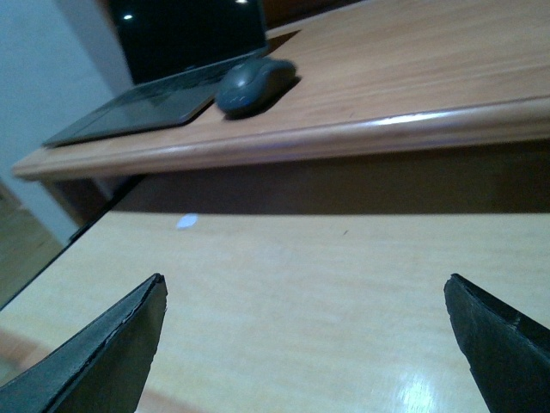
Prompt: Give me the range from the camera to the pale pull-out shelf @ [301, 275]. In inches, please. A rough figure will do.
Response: About 11 in.

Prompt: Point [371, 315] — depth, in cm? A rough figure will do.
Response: Close to 22 cm.

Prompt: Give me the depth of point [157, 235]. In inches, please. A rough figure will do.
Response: Maybe 15 in.

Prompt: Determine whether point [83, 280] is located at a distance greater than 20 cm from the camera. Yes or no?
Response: yes

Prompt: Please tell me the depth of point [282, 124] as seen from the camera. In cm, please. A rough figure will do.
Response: The camera is 28 cm from point [282, 124].

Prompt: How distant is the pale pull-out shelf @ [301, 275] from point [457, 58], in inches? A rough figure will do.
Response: Somewhere around 8 in.

